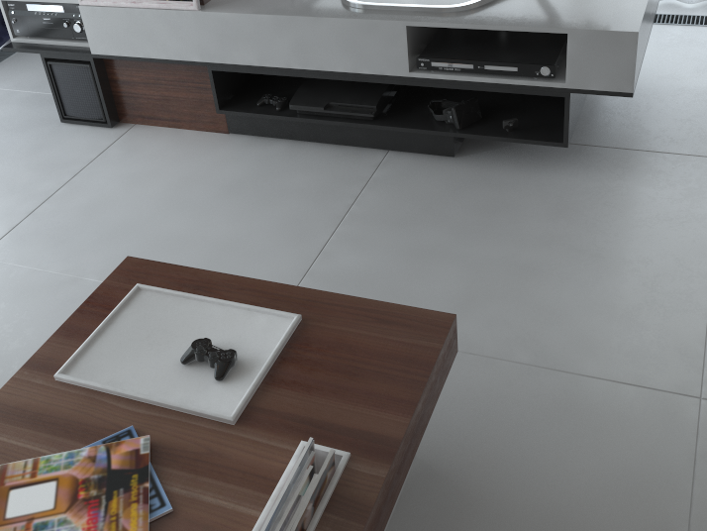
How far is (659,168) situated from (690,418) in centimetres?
105

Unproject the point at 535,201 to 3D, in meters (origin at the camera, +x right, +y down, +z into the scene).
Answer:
(0.55, -0.20, 2.69)

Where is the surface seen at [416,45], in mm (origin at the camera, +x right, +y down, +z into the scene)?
(202, -706, 2767)

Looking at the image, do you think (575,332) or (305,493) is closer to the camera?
(305,493)

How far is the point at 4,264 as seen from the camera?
269 cm

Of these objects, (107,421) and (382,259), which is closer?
(107,421)

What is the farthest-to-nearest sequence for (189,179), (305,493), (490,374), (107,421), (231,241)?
(189,179) → (231,241) → (490,374) → (107,421) → (305,493)

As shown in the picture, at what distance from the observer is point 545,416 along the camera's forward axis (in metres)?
2.00

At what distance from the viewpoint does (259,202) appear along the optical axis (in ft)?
9.29

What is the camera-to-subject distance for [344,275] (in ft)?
8.14

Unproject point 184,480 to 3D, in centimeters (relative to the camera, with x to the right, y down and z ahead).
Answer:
(-29, 36, 151)

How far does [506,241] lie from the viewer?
2539 millimetres

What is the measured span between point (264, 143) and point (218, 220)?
19.7 inches

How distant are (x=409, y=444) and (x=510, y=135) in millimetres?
1445

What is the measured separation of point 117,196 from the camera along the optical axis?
2.95 meters

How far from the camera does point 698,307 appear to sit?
224 cm

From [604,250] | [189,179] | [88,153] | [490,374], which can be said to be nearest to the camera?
[490,374]

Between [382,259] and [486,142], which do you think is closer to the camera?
[382,259]

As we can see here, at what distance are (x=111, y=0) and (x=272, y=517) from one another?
2233 millimetres

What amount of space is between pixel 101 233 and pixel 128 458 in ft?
4.51

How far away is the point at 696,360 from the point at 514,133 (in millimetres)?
976

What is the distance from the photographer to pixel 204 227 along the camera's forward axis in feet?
9.00

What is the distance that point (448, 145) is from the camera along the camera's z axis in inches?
115
